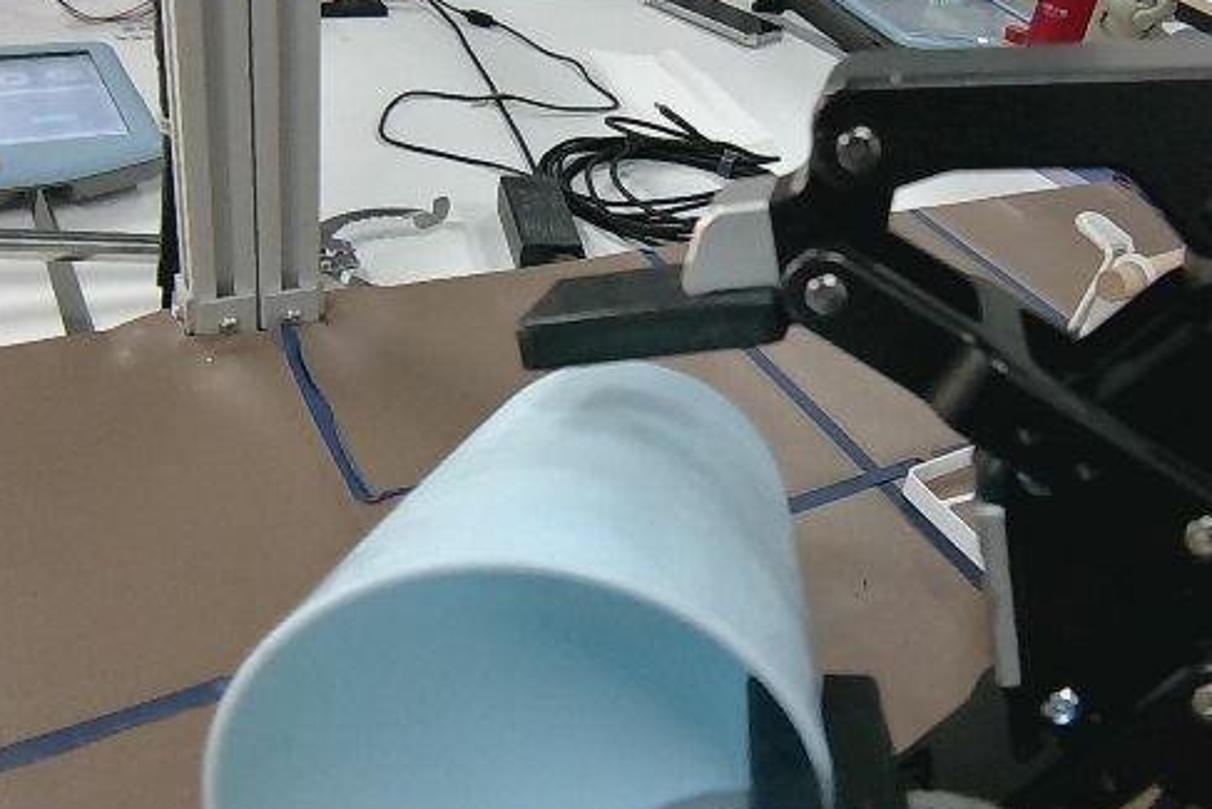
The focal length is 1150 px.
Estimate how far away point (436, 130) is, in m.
1.003
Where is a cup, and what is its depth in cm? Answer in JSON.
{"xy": [516, 673], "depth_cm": 18.6}
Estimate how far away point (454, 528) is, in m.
0.142
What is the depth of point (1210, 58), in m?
0.145
